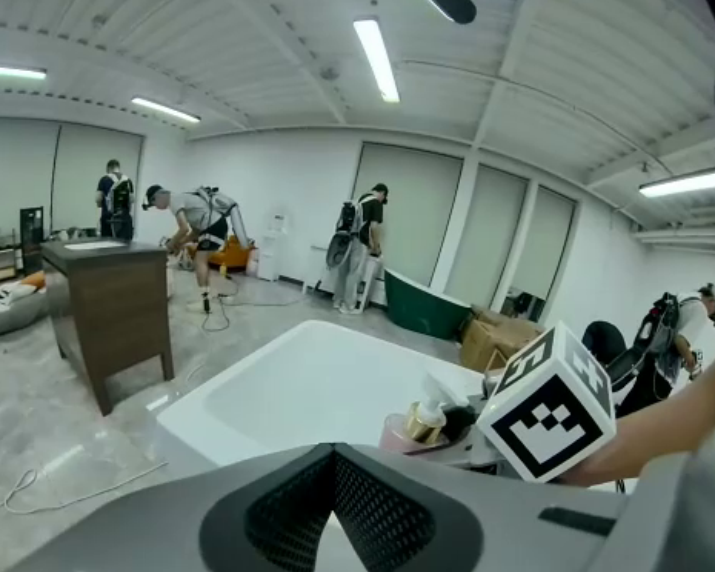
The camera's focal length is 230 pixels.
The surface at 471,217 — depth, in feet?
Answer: 11.3
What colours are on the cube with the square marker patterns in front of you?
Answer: The cube is white with black marker patterns.
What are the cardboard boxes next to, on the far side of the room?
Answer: The freestanding tub
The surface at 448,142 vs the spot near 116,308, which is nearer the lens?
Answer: spot near 116,308
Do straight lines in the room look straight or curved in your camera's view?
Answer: Curved, from wide-angle distortion
